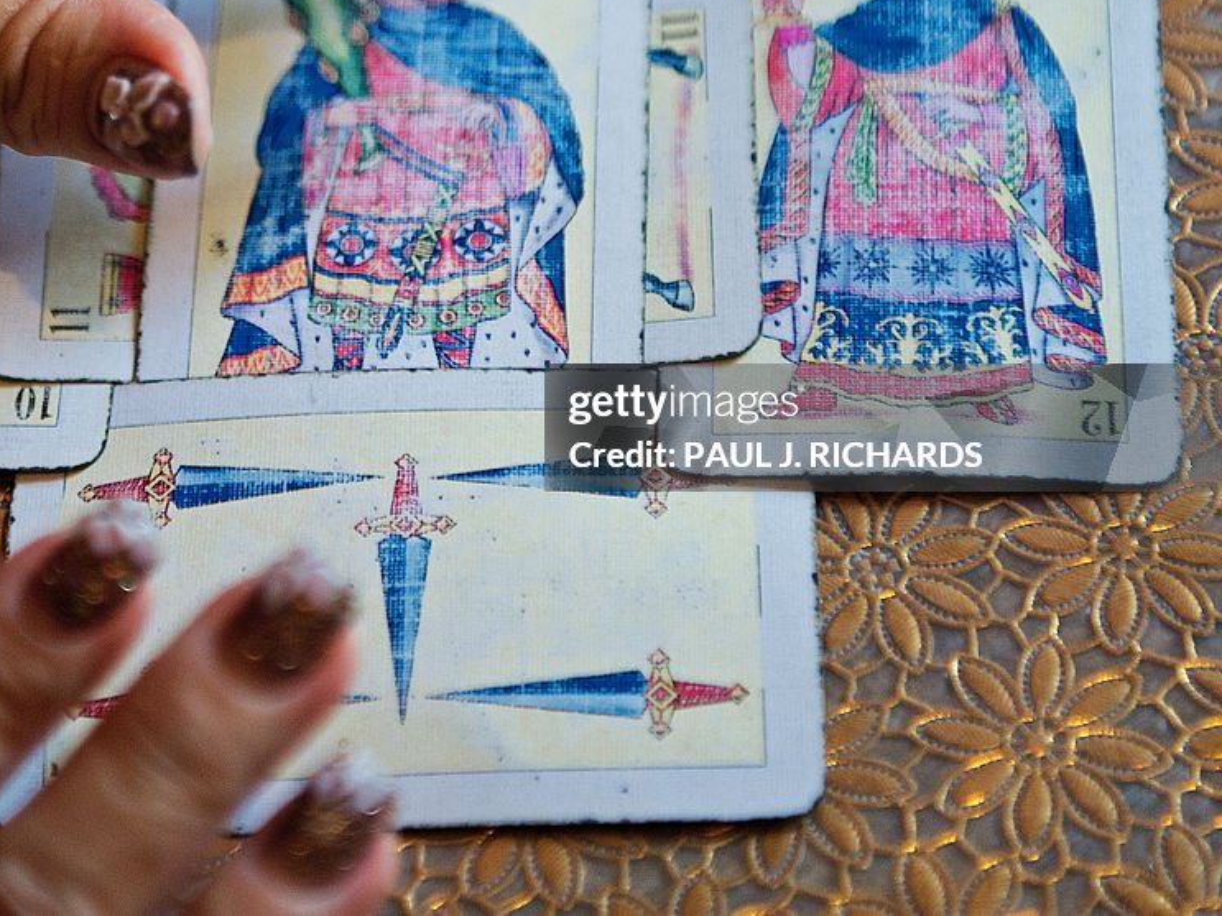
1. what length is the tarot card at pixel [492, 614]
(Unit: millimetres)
95mm.
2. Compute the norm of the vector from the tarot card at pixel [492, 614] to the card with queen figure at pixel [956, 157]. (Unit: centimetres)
8.0cm.
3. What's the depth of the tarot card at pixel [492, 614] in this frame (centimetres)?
27.5cm.
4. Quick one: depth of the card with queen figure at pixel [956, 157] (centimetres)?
29.5cm.
